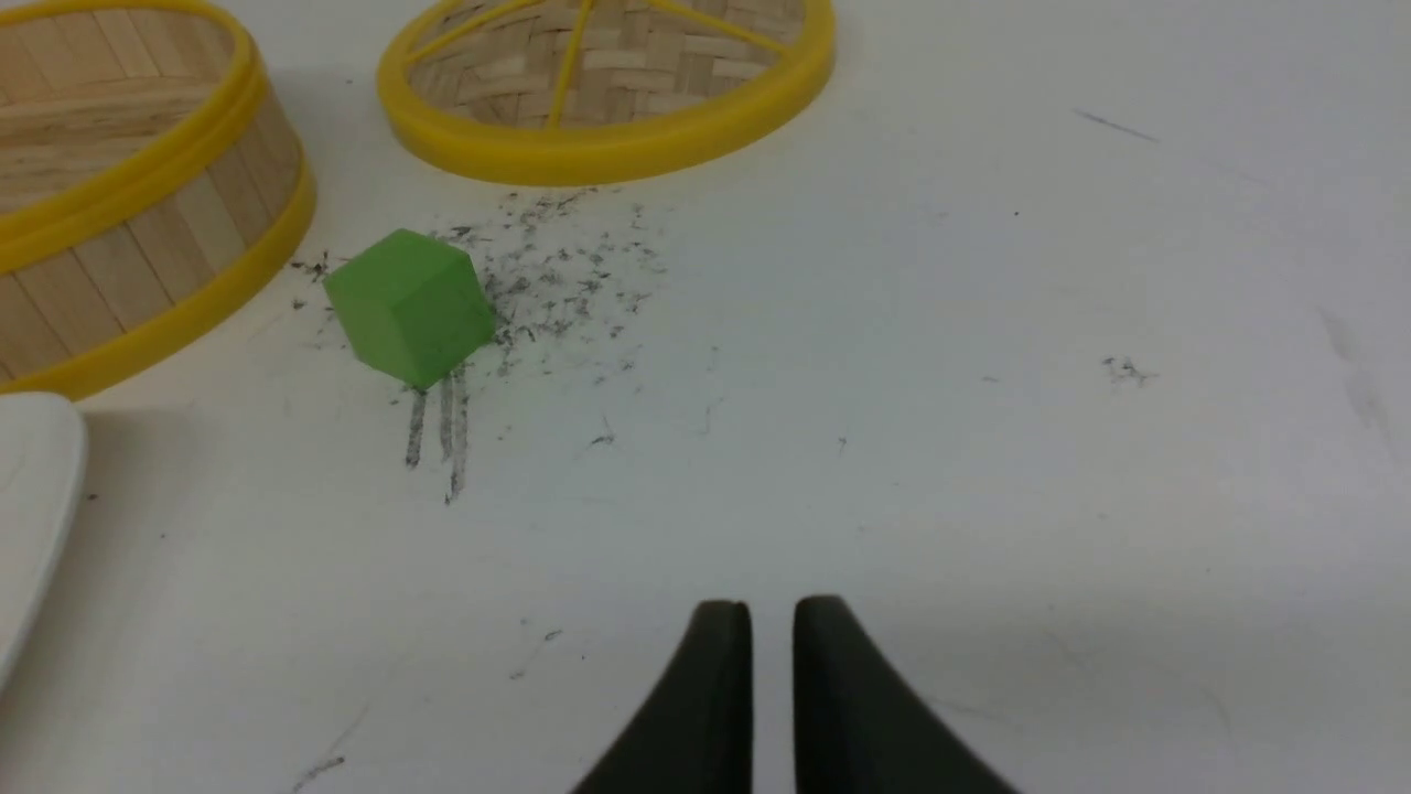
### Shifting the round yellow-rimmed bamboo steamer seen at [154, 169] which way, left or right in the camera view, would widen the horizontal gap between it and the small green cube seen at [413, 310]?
Left.

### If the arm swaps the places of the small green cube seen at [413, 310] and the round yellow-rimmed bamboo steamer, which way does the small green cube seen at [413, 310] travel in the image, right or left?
Left.

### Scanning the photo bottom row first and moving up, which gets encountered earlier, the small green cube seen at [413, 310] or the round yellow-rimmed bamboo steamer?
The small green cube.

